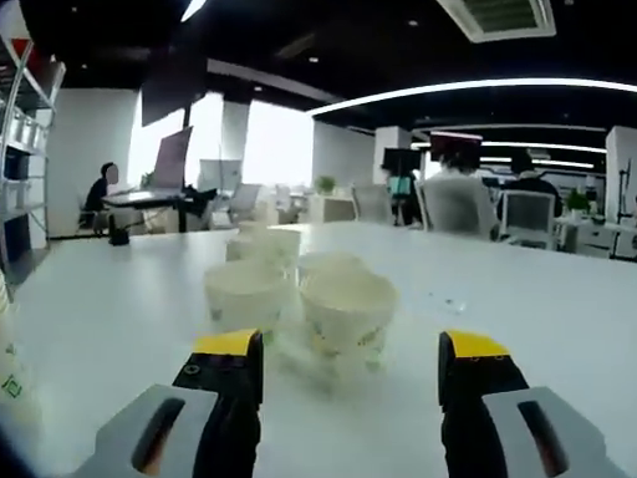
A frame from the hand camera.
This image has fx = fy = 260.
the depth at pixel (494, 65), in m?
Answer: ~2.36 m
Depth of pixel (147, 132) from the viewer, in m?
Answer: ~3.93 m
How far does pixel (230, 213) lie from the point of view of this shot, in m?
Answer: ~2.98 m
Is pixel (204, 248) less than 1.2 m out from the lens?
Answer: Yes
